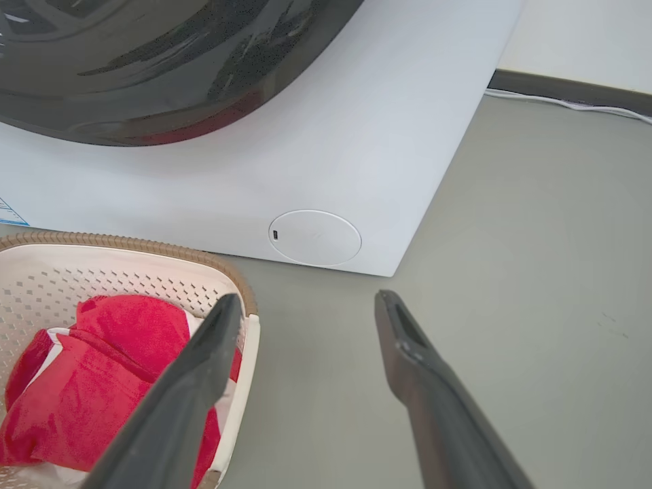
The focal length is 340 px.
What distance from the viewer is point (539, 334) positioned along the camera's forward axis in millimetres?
432

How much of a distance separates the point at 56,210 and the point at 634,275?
2.598ft

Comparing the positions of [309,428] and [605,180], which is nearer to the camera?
[309,428]

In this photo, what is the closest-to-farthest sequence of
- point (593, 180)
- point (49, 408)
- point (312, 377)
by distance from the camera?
point (49, 408) → point (312, 377) → point (593, 180)

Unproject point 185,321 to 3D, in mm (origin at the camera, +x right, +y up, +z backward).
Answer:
(-153, -84, -351)

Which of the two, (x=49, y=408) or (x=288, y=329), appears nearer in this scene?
(x=49, y=408)

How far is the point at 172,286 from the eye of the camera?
0.341m

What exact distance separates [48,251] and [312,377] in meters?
0.313

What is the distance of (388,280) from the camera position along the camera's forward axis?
466mm

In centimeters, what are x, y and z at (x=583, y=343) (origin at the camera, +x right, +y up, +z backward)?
(32.3, -12.5, -42.6)

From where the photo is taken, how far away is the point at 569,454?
34.7cm

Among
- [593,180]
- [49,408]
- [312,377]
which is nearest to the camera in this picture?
[49,408]

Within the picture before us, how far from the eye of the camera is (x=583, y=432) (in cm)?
36.1

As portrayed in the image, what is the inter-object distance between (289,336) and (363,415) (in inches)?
4.97

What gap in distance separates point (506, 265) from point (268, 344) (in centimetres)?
35.4

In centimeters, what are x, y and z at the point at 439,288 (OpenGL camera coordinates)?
(15.5, -6.1, -46.6)

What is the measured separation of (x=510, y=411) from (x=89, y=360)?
446 millimetres

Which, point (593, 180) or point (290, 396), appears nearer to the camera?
point (290, 396)

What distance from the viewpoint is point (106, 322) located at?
1.078 feet

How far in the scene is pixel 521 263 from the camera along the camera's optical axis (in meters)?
0.498

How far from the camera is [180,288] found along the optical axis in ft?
1.120

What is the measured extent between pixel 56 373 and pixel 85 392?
0.118 ft

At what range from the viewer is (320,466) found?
0.328 metres
